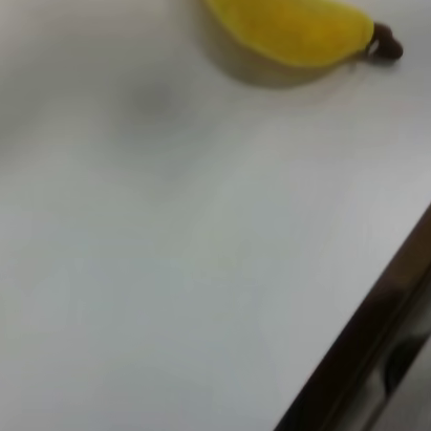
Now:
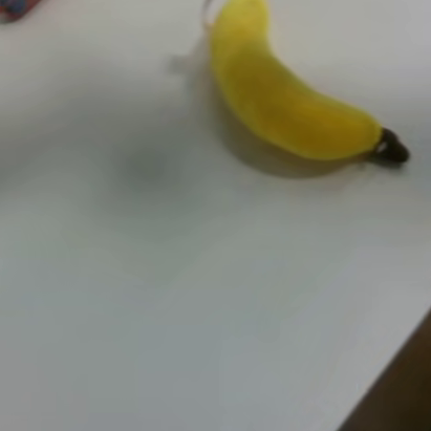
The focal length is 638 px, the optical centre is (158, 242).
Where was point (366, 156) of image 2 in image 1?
[357, 56]
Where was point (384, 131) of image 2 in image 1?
[376, 27]
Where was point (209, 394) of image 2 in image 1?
[210, 327]
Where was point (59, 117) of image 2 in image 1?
[28, 36]
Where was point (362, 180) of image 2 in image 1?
[354, 83]
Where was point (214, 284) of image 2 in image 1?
[207, 215]
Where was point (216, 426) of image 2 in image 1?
[218, 356]
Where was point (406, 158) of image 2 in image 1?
[399, 55]
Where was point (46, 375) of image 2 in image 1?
[54, 323]
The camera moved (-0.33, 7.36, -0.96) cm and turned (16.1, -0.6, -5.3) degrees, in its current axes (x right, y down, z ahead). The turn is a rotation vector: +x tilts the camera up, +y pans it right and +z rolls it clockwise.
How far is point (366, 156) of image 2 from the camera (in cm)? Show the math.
In image 1: (357, 56)
Lens distortion: small
Without the rotation = (357, 56) rotated by (-16.1, 0.6, 5.3) degrees = (365, 258)
Parallax in y = 258 − 156 = 102 px
Pixels from centre = 258 − 242 = 16 px
Depth = (focal length × move down − pixels from centre × move ahead) ÷ parallax = (638 × 7.36 − 16 × (-0.96)) ÷ 102 = (4695.68 − (-15.36)) ÷ 102 = 4711.04 ÷ 102 = 46.2 cm
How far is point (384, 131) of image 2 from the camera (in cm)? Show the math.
In image 1: (376, 27)
Lens distortion: small
Without the rotation = (376, 27) rotated by (-16.1, 0.6, 5.3) degrees = (383, 233)
Parallax in y = 233 − 131 = 102 px
Pixels from centre = 233 − 242 = -9 px
Depth = (focal length × move down − pixels from centre × move ahead) ÷ parallax = (638 × 7.36 − (-9) × (-0.96)) ÷ 102 = (4695.68 − 8.64) ÷ 102 = 4687.04 ÷ 102 = 46.0 cm
